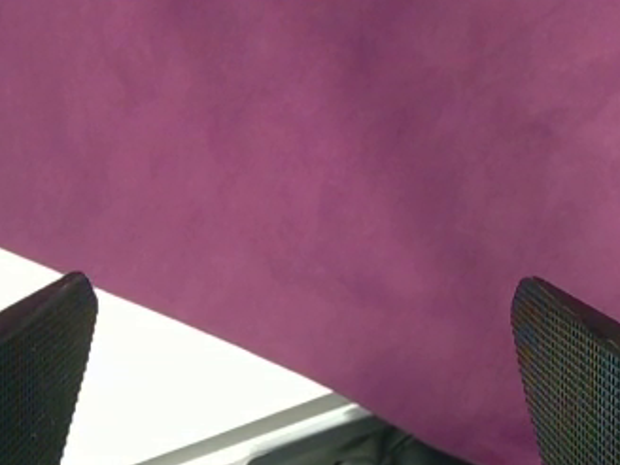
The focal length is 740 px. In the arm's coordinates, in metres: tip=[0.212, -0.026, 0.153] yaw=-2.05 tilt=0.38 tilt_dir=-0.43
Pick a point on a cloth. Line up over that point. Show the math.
Cloth: pixel (314, 36)
Where the gripper would land: (314, 62)
Offset right in the image ≈ -0.001 m
Offset up in the image ≈ 0.010 m
Image right, in the arm's axes = (cos(yaw), sin(yaw)) = (cos(-2.05), sin(-2.05)) = (-0.461, -0.887)
Image up, in the arm's axes = (-sin(yaw), cos(yaw)) = (0.887, -0.461)
Move = offset right × image right + offset up × image up = -0.001 × (-0.461, -0.887) + 0.010 × (0.887, -0.461) = (0.009, -0.004) m
Target = tip + move = (0.212, -0.026) + (0.009, -0.004) = (0.221, -0.030) m
Length of the move = √(0.009² + (-0.004)²) = 0.010 m
Already lined up (within 0.02 m)? 0.010 < 0.02, so yes
